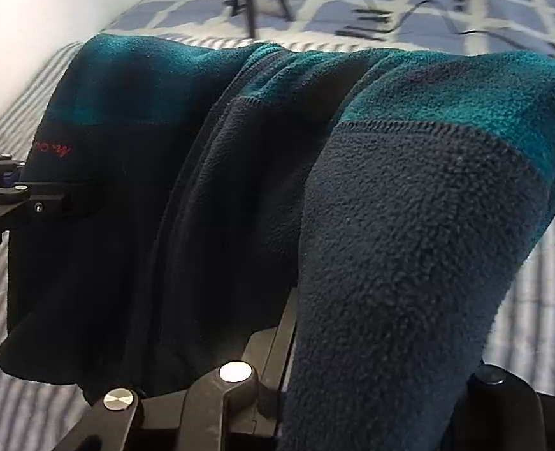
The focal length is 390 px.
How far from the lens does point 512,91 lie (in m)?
0.07

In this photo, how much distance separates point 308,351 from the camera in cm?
7.3

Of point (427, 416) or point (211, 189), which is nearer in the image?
point (427, 416)

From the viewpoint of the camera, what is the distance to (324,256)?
0.08 m

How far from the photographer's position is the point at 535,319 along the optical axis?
253 millimetres

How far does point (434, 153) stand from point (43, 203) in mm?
178

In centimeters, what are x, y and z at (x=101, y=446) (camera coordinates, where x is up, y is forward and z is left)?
(-4.2, 6.2, 3.6)

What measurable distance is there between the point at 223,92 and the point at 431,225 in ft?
0.41

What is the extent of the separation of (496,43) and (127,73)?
55.7 cm

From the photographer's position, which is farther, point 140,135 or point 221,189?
point 140,135

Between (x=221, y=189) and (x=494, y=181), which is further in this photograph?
(x=221, y=189)

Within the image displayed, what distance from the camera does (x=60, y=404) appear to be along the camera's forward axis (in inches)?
11.12

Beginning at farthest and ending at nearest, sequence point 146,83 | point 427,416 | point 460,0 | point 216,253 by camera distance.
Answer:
point 460,0
point 146,83
point 216,253
point 427,416

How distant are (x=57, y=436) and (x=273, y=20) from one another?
25.35 inches

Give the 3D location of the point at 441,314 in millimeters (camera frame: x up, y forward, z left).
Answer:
(-16, 63, -28)

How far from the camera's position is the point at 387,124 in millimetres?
81

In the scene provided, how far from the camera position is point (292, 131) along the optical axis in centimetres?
14.5

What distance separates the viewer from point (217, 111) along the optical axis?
159mm

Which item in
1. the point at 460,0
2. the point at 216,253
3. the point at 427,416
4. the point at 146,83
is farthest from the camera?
the point at 460,0

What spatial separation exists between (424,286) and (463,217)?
1.4cm

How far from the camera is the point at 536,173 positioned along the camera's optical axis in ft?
0.21

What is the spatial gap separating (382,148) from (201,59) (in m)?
0.13

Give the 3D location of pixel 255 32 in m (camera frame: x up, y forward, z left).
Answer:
(0.293, 0.552, 0.043)
